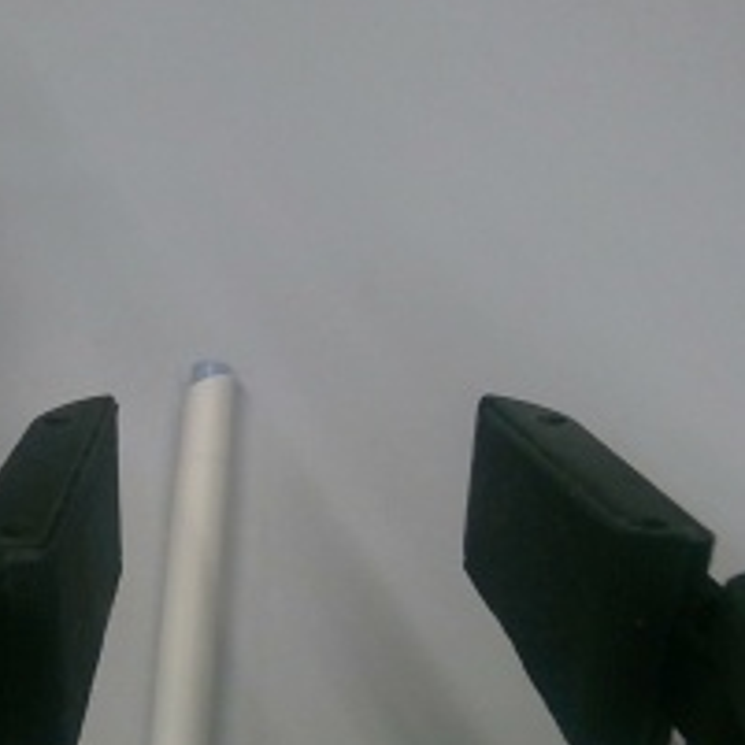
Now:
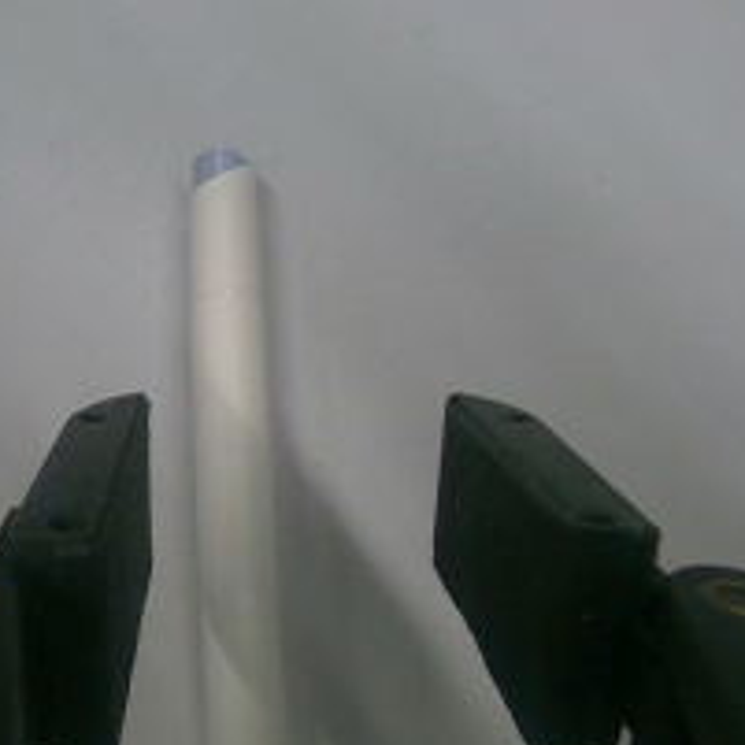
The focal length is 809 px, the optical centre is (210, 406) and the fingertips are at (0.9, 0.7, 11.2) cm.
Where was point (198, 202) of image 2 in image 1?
[192, 394]
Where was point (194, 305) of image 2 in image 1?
[180, 466]
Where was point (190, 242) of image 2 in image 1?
[183, 422]
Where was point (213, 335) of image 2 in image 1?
[190, 486]
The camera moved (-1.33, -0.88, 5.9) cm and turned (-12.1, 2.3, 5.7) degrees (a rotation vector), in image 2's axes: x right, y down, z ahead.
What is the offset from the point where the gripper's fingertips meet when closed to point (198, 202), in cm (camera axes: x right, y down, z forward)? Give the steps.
In image 1: (192, 394)
Lens distortion: small
Without the rotation = (192, 394) rotated by (12.1, -2.3, -5.7) degrees = (149, 224)
Parallax in x = 149 - 198 = -49 px
Pixels from centre = 149 - 210 = -61 px
Depth = (focal length * move right - pixels from centre * move ahead) / parallax = (809 * (-1.33) - (-61) * 5.9) / (-49) = (-1075.97 - (-359.9)) / (-49) = -716.07 / (-49) = 14.6 cm
Right of the camera = (x - centre x) * depth / focal length = (198 - 210) * 14.6 / 809 = -0.2 cm
Down from the camera = (y - centre y) * depth / focal length = (202 - 406) * 14.6 / 809 = -3.7 cm
Offset = (right, down, depth) - fingertips = (-0.2, -3.7, 14.6) - (0.9, 0.7, 11.2) = (-1.1, -4.4, 3.4) cm
If I closed now, would that point be between the fingertips? no
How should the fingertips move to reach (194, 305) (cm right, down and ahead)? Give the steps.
In image 1: (180, 466)
Lens distortion: small
Without the rotation = (180, 466) rotated by (12.1, -2.3, -5.7) degrees = (145, 299)
Parallax in x = 145 - 194 = -49 px
Pixels from centre = 145 - 210 = -65 px
Depth = (focal length * move right - pixels from centre * move ahead) / parallax = (809 * (-1.33) - (-65) * 5.9) / (-49) = (-1075.97 - (-383.5)) / (-49) = -692.47 / (-49) = 14.1 cm
Right of the camera = (x - centre x) * depth / focal length = (194 - 210) * 14.1 / 809 = -0.3 cm
Down from the camera = (y - centre y) * depth / focal length = (305 - 406) * 14.1 / 809 = -1.8 cm
Offset = (right, down, depth) - fingertips = (-0.3, -1.8, 14.1) - (0.9, 0.7, 11.2) = (-1.2, -2.5, 2.9) cm
If I closed now, would that point be between the fingertips? no
